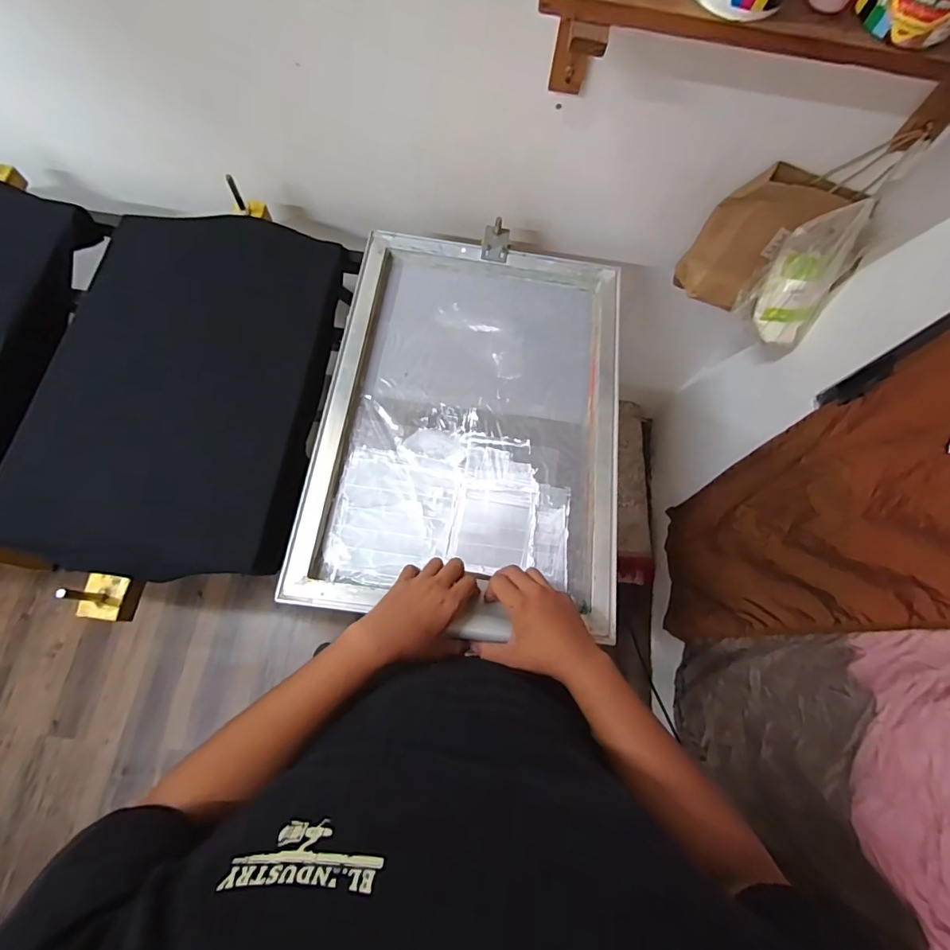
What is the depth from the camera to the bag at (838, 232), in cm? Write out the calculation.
Edges: (924, 140), (768, 345)
Physical size parallel to the image plane ≈ 46.1 cm
Apparent size = sqrt((924 - 768)^2 + (345 - 140)^2) = 258 px
Focal length ≈ 470 px
Depth = focal length * physical size / apparent size = 470 * 46.1 / 258 = 84.0 cm
